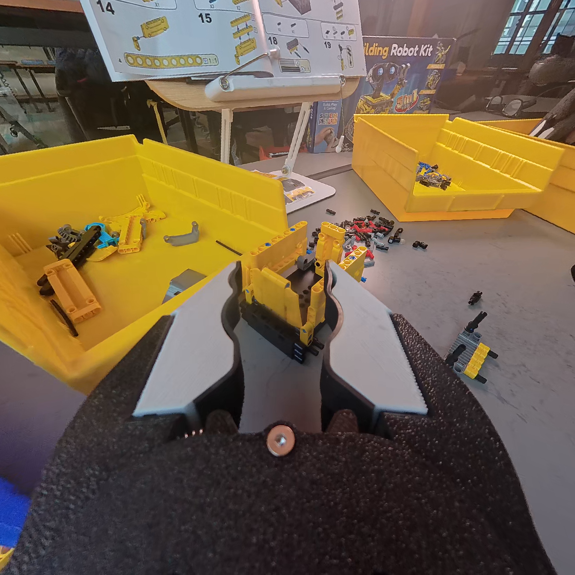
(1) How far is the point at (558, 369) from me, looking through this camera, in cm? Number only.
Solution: 20.4
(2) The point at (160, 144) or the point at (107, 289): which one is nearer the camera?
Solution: point at (107, 289)
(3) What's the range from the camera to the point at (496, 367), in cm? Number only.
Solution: 20.5
